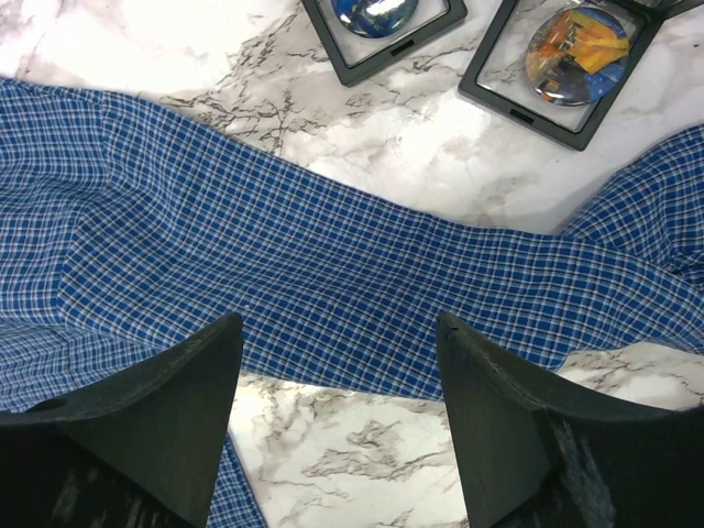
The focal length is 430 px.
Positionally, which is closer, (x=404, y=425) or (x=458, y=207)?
(x=458, y=207)

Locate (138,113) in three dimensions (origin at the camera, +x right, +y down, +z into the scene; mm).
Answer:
(-122, -86, 241)

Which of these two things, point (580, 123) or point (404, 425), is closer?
point (580, 123)

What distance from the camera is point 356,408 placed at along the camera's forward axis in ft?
0.888

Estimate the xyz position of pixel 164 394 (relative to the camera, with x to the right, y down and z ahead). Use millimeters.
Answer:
(-38, 26, 87)

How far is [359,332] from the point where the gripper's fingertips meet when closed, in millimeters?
71

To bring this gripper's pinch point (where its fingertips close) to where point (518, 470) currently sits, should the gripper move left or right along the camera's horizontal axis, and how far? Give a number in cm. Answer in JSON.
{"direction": "right", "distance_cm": 3.5}

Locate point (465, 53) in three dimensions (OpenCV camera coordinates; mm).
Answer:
(56, -107, 216)

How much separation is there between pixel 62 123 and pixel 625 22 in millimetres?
304

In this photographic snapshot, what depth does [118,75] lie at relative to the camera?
0.813 ft

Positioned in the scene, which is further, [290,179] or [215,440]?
[290,179]

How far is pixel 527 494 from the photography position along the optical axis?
7.2 cm

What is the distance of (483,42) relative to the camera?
8.07 inches

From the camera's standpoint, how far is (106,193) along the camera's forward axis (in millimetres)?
254

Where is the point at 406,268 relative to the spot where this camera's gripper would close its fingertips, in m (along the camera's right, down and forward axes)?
(0.034, -0.018, 0.083)

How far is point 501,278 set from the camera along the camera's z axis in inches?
8.39

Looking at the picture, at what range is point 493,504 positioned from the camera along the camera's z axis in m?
0.089

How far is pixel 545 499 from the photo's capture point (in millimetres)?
67

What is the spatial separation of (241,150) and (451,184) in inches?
4.66

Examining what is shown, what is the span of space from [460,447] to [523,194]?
152mm

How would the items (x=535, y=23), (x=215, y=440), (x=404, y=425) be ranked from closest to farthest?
(x=215, y=440) → (x=535, y=23) → (x=404, y=425)

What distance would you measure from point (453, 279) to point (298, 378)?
0.306 feet

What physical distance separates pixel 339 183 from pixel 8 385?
264mm

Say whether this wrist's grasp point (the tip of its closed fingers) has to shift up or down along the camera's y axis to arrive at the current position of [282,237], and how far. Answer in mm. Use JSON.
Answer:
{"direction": "up", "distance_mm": 36}

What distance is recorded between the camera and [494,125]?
0.221 metres

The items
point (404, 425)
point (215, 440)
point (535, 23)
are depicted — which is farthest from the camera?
point (404, 425)

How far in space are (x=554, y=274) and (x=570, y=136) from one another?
6.8 cm
